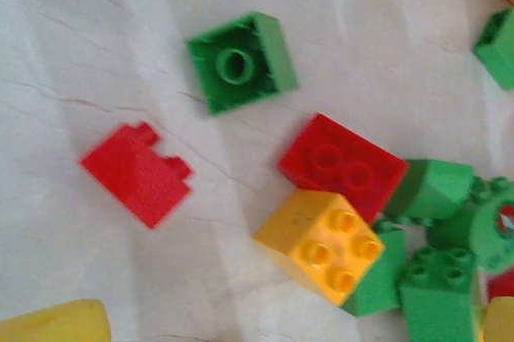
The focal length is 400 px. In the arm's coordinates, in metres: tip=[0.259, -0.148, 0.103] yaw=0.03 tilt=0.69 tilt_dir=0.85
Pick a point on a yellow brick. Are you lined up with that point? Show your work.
Yellow brick: pixel (319, 242)
Spot straight below the gripper: (195, 259)
Error right in the image ≈ 0.034 m
Error up in the image ≈ 0.010 m
Image right, in the arm's axes = (cos(yaw), sin(yaw)) = (cos(0.03), sin(0.03)) = (1.000, 0.030)
Image up, in the arm's axes = (-sin(yaw), cos(yaw)) = (-0.030, 1.000)
Move = error right · image right + error up · image up = 0.034 · (1.000, 0.030) + 0.010 · (-0.030, 1.000) = (0.034, 0.011) m
Target = tip + move = (0.259, -0.148) + (0.034, 0.011) = (0.293, -0.137) m
Distance to move = √(0.034² + 0.011²) = 0.036 m
Lined up (within 0.02 m)? 0.036 ≥ 0.02, so no
